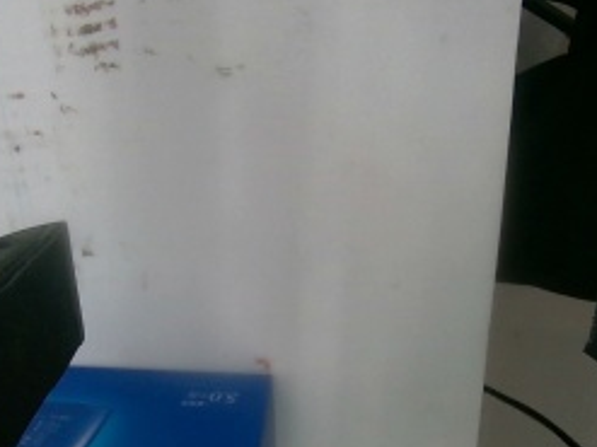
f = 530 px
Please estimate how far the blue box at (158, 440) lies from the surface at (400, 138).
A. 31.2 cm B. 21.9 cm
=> B.
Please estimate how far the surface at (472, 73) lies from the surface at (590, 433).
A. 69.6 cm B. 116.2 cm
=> B.
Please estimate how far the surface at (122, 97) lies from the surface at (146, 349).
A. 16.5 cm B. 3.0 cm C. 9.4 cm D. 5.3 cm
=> A.
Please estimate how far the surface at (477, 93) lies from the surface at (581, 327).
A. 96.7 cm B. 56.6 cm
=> A.
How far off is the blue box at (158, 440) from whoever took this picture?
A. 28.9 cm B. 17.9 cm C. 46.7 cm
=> A.
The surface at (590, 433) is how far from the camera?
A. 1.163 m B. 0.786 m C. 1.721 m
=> A.
